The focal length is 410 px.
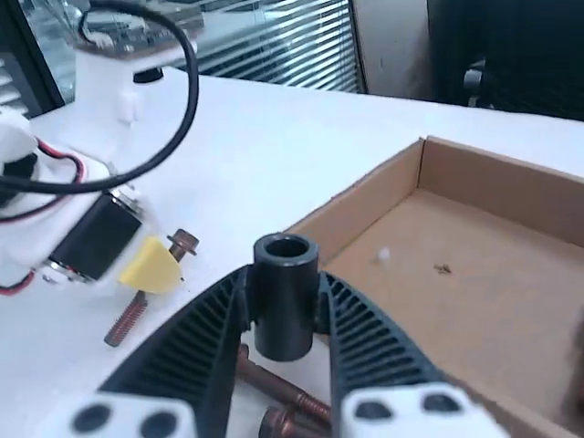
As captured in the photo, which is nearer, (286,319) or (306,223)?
(286,319)

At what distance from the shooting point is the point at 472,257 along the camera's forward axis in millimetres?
247

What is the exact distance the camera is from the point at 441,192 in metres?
0.293

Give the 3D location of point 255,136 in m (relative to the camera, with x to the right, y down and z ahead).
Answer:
(-0.034, -0.083, 0.448)

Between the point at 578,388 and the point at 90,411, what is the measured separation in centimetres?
19.5

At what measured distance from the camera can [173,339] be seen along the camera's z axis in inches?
3.69

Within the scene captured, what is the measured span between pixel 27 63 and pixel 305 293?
711 mm

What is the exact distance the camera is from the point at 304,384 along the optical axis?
0.672ft

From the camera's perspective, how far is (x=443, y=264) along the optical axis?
0.246 meters

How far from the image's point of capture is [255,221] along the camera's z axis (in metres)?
0.321

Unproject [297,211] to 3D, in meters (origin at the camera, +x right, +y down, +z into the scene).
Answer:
(0.008, -0.002, 0.321)

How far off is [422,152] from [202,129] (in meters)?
0.290

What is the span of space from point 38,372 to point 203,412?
0.717ft

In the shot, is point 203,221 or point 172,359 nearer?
point 172,359

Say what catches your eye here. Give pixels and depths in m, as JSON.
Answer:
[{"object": "upright black sleeve", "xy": [285, 309], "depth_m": 0.118}]

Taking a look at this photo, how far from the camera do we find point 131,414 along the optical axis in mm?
73

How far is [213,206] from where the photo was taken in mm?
349
